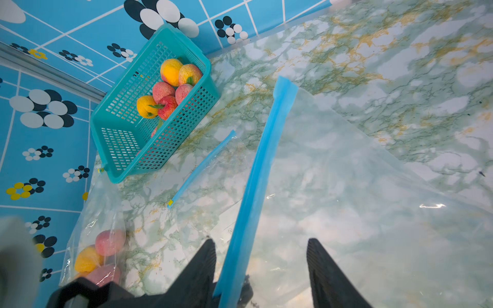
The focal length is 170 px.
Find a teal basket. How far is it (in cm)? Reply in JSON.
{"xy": [119, 145], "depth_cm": 48.7}
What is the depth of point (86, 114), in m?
0.654
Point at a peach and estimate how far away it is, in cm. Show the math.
Position in the image: (163, 90)
Edge pixels: (152, 93), (172, 86)
Span in pixels = sqrt((172 - 152)**2 + (93 - 86)**2) = 21 px
Actual span ~ 5.8 cm
Depth = focal length * actual span / span in pixels = 170 * 5.8 / 21 = 47.0 cm
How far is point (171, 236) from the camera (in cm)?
42.2
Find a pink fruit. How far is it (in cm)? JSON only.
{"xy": [110, 240], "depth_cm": 43.7}
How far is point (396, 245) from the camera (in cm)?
27.9
